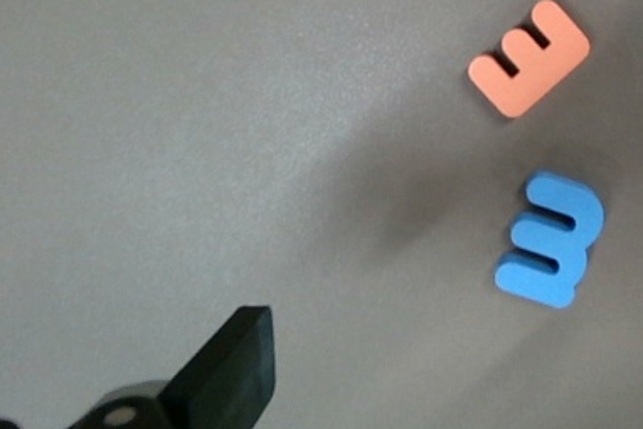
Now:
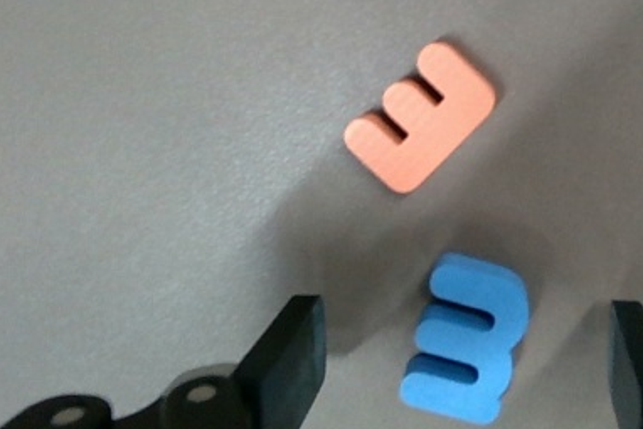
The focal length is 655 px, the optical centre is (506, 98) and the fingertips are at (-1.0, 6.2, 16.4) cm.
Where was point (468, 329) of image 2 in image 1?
[553, 230]
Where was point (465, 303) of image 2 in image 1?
[553, 209]
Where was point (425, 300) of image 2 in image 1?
[520, 204]
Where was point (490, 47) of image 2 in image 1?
[586, 5]
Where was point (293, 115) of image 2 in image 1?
[421, 54]
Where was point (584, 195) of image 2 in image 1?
out of view
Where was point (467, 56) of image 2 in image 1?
[569, 11]
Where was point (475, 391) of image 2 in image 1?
[556, 280]
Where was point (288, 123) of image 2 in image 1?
[416, 60]
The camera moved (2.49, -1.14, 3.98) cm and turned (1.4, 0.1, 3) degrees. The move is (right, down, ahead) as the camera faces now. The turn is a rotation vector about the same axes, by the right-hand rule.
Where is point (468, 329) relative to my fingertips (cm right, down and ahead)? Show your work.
Same point in image 1: (553, 230)
Lens distortion: small
Corrected for the turn = (553, 230) rotated by (-1.4, -0.1, -3) degrees = (559, 244)
Shift in x = 559 − 468 = 91 px
Pixels from centre = 559 − 506 = 53 px
Depth = (focal length × move right − pixels from centre × move ahead) ÷ shift = (655 × 2.49 − 53 × 3.98) ÷ 91 = (1630.95 − 210.94) ÷ 91 = 1420.01 ÷ 91 = 15.6 cm
Right of the camera = (x − centre x) × depth ÷ focal length = (468 − 506) × 15.6 ÷ 655 = -0.9 cm
Down from the camera = (y − centre y) × depth ÷ focal length = (329 − 98) × 15.6 ÷ 655 = 5.5 cm
From the fingertips = (right, down, depth) − fingertips = (-0.9, 5.5, 15.6) − (-1.0, 6.2, 16.4) = (0.1, -0.7, -0.8) cm
Between the fingers? yes
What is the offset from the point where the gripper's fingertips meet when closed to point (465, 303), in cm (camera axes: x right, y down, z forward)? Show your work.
Same point in image 1: (553, 209)
Lens distortion: small
Corrected for the turn = (553, 209) rotated by (-1.4, -0.1, -3) degrees = (558, 223)
Shift in x = 558 − 465 = 93 px
Pixels from centre = 558 − 506 = 52 px
Depth = (focal length × move right − pixels from centre × move ahead) ÷ shift = (655 × 2.49 − 52 × 3.98) ÷ 93 = (1630.95 − 206.96) ÷ 93 = 1423.99 ÷ 93 = 15.3 cm
Right of the camera = (x − centre x) × depth ÷ focal length = (465 − 506) × 15.3 ÷ 655 = -1.0 cm
Down from the camera = (y − centre y) × depth ÷ focal length = (303 − 98) × 15.3 ÷ 655 = 4.8 cm
From the fingertips = (right, down, depth) − fingertips = (-1.0, 4.8, 15.3) − (-1.0, 6.2, 16.4) = (0.0, -1.4, -1.1) cm
Between the fingers? maybe
